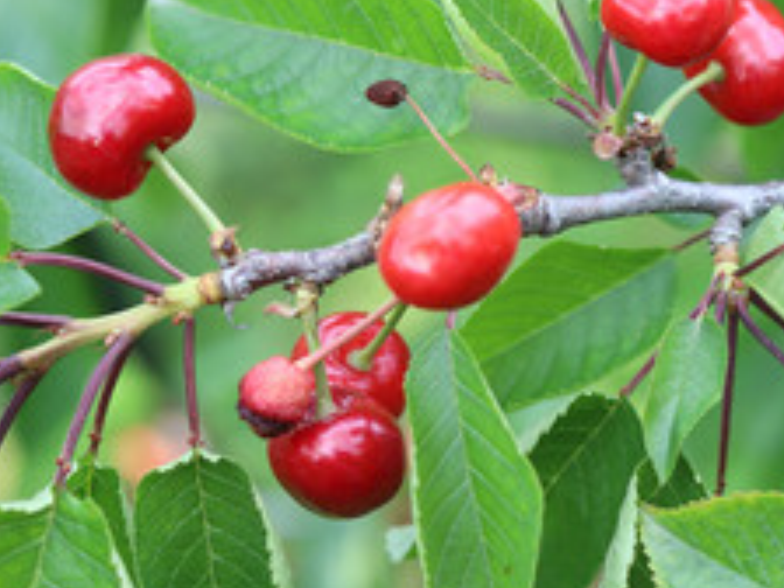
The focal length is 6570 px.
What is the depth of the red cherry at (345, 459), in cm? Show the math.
Edge pixels: (283, 491), (404, 435)
Actual span ≈ 2.0 cm
Span in pixels = sqrt((404 - 283)^2 + (491 - 435)^2) = 133 px
Distance from the camera = focal length * actual span / span in pixels = 6570 * 2.0 / 133 = 98.8 cm
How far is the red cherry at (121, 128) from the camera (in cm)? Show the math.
Edge pixels: (46, 126), (193, 126)
Actual span ≈ 2.2 cm
Span in pixels = 193 - 46 = 147 px
Distance from the camera = focal length * actual span / span in pixels = 6570 * 2.2 / 147 = 98.3 cm
